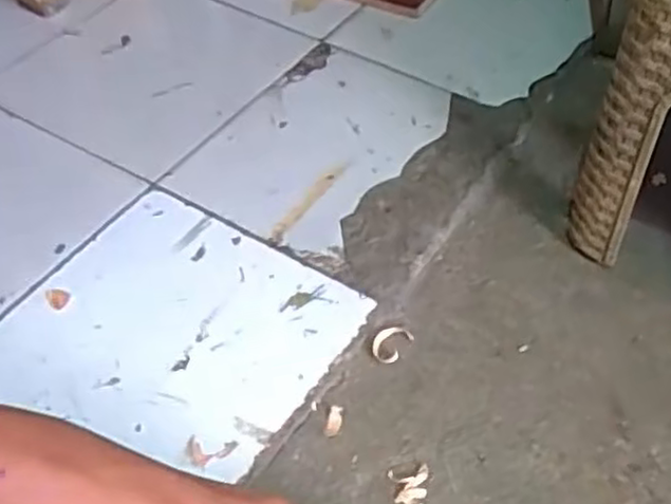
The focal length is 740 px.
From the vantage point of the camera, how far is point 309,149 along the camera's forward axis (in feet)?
2.73

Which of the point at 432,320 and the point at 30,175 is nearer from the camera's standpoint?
the point at 432,320

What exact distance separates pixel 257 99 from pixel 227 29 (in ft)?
0.53

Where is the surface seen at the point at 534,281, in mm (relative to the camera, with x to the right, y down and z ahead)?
(198, 30, 715)

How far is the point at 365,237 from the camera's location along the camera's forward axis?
0.75 metres

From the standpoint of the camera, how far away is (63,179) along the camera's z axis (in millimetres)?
864

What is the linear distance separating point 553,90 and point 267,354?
18.91 inches

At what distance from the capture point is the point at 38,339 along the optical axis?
0.72 m

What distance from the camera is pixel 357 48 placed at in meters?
0.94

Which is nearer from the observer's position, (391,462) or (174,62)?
(391,462)

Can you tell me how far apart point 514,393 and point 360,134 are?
34.9cm

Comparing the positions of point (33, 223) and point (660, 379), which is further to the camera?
point (33, 223)

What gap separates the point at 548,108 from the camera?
0.86m

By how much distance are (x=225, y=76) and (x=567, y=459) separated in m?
0.60

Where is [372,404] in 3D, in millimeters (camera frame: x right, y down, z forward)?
(34, 134, 656)

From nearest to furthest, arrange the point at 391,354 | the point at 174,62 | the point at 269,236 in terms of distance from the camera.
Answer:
the point at 391,354
the point at 269,236
the point at 174,62

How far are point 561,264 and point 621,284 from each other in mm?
62

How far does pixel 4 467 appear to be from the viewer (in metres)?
0.36

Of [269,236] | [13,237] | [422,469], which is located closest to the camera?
[422,469]

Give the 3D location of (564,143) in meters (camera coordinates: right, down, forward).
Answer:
(0.264, -0.126, 0.823)

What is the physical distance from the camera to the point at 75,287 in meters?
0.75

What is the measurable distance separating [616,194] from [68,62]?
27.02 inches

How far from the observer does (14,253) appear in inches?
33.68
